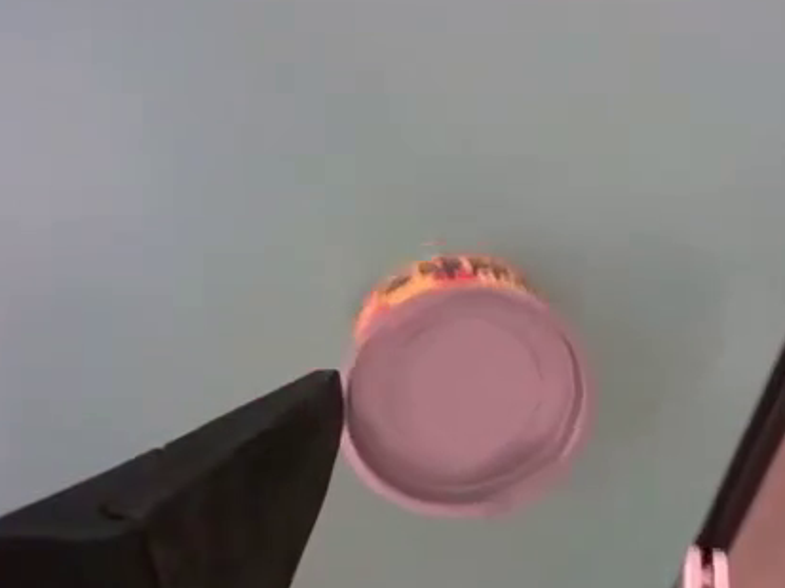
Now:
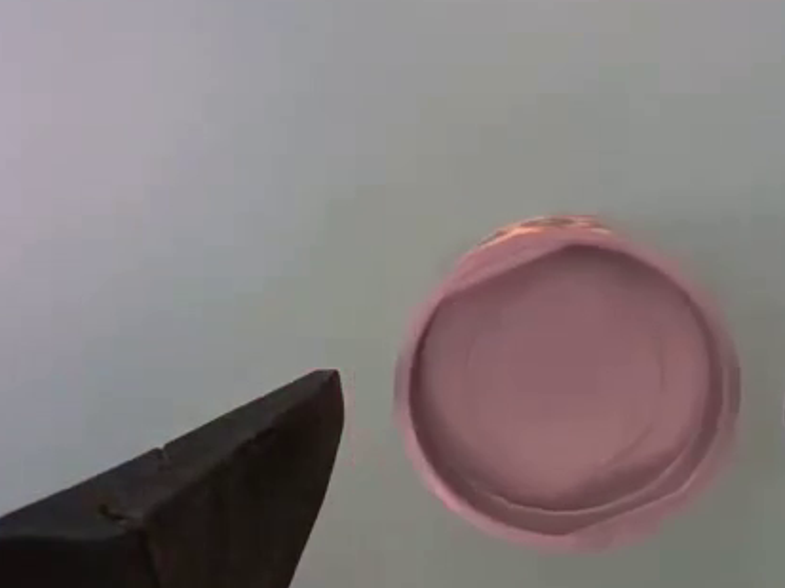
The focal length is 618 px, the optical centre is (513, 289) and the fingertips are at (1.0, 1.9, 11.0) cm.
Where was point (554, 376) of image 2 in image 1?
[456, 387]
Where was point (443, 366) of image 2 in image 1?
[368, 389]
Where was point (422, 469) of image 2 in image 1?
[357, 464]
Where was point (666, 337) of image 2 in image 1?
[540, 351]
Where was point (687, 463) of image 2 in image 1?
[560, 438]
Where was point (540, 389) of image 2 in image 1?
[445, 397]
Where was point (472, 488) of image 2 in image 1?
[397, 475]
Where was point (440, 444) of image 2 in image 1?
[369, 444]
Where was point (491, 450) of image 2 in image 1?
[410, 445]
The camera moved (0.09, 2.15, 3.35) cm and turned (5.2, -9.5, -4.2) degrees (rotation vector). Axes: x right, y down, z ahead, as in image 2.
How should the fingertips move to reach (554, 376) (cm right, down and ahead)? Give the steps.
Match in image 1: (456, 387)
Lens distortion: small
Corrected for the turn = (456, 387) rotated by (-5.2, 9.5, 4.2) degrees = (549, 444)
Disparity in y = 444 - 376 = 68 px
Pixels from centre = 444 - 289 = 155 px
Depth = (focal length · move down - pixels from centre · move ahead) / disparity = (618 · 2.15 - 155 · 3.35) / 68 = (1328.7 - 519.25) / 68 = 809.45 / 68 = 11.9 cm
Right of the camera = (x - centre x) · depth / focal length = (554 - 513) · 11.9 / 618 = 0.8 cm
Down from the camera = (y - centre y) · depth / focal length = (376 - 289) · 11.9 / 618 = 1.7 cm
From the fingertips = (right, down, depth) - fingertips = (0.8, 1.7, 11.9) - (1.0, 1.9, 11.0) = (-0.2, -0.2, 0.9) cm
Is that point where the fingertips would close? maybe
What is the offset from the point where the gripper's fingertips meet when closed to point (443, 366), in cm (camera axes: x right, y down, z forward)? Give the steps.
Match in image 1: (368, 389)
Lens distortion: small
Corrected for the turn = (368, 389) rotated by (-5.2, 9.5, 4.2) degrees = (462, 437)
Disparity in y = 437 - 366 = 71 px
Pixels from centre = 437 - 289 = 148 px
Depth = (focal length · move down - pixels from centre · move ahead) / disparity = (618 · 2.15 - 148 · 3.35) / 71 = (1328.7 - 495.8) / 71 = 832.9 / 71 = 11.7 cm
Right of the camera = (x - centre x) · depth / focal length = (443 - 513) · 11.7 / 618 = -1.3 cm
Down from the camera = (y - centre y) · depth / focal length = (366 - 289) · 11.7 / 618 = 1.5 cm
From the fingertips = (right, down, depth) - fingertips = (-1.3, 1.5, 11.7) - (1.0, 1.9, 11.0) = (-2.3, -0.4, 0.7) cm
Is that point where the fingertips would close? maybe
